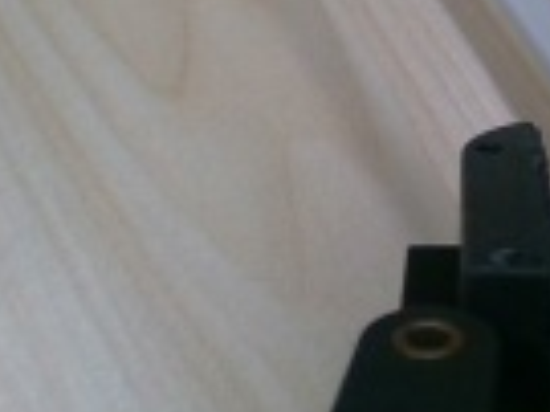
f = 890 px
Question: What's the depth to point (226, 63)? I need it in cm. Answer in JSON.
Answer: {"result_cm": 15.8}

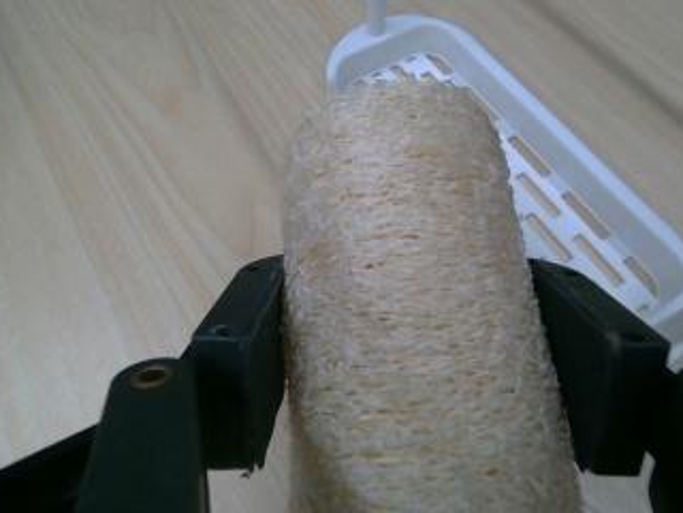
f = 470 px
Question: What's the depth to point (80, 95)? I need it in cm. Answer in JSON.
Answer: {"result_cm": 20.6}

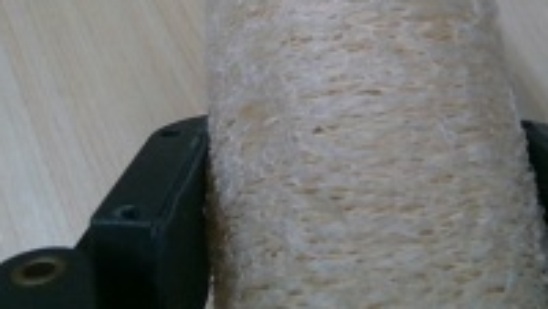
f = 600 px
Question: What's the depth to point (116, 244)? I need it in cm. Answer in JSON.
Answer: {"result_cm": 6.7}

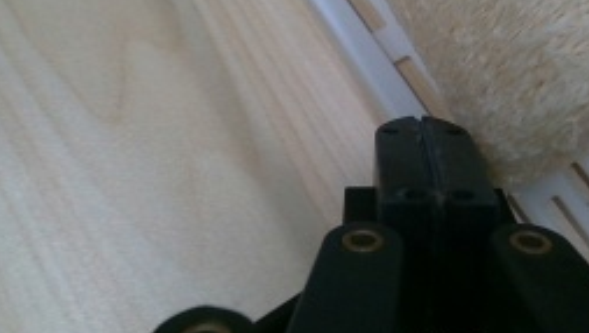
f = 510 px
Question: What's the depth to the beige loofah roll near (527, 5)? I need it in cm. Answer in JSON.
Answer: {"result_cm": 8.7}

